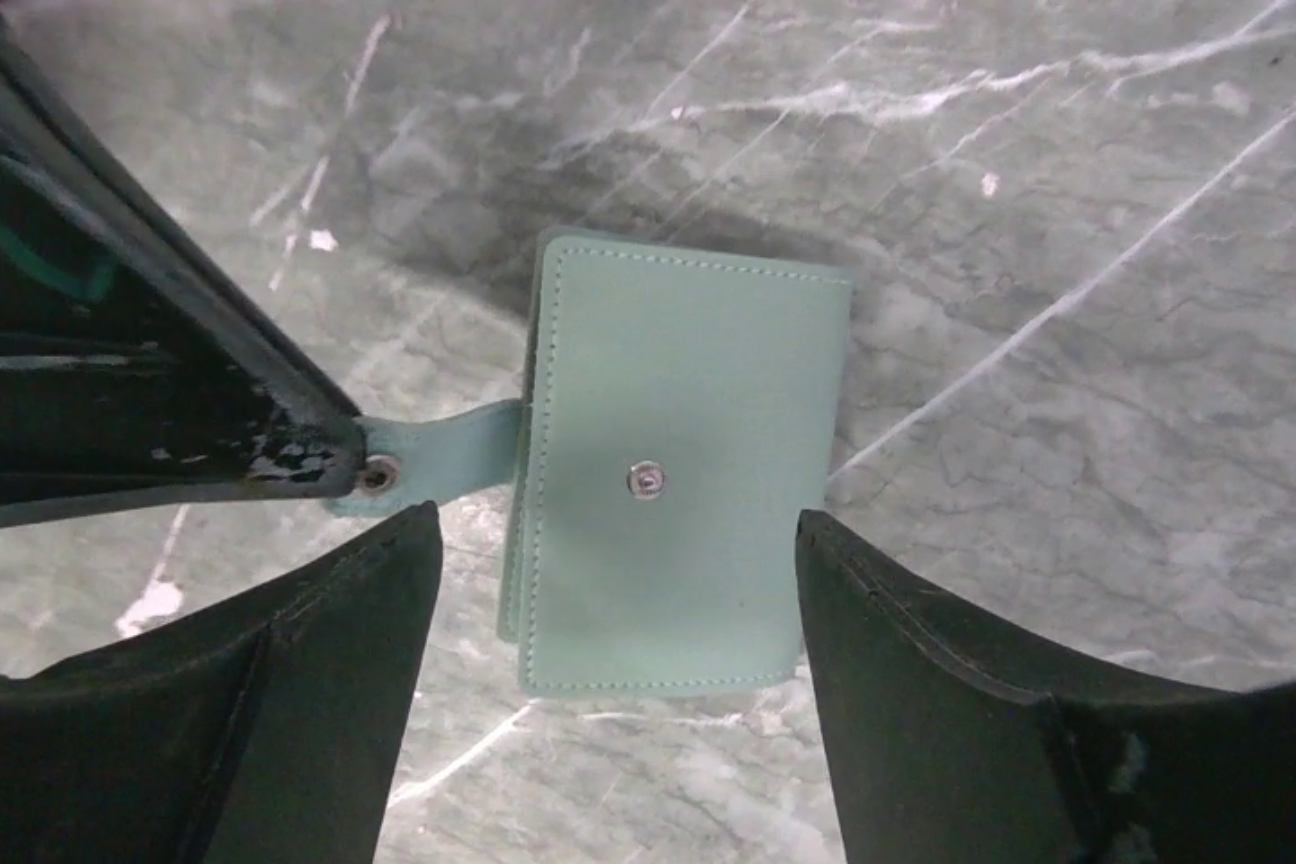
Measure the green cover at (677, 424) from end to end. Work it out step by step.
Physical span ≈ 10.3 cm
Edges: (648, 693), (697, 253)
Span in pixels = √((697 − 648)² + (693 − 253)²) = 443 px
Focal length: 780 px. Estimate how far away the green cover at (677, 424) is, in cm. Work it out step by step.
Depth = focal length × physical span ÷ span in pixels = 780 × 10.3 ÷ 443 = 18.1 cm
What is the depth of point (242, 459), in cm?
12.8
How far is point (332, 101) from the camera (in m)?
0.215
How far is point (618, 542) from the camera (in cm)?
17.8
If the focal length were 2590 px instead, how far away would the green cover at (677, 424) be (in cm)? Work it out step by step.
Depth = focal length × physical span ÷ span in pixels = 2590 × 10.3 ÷ 443 = 60.2 cm
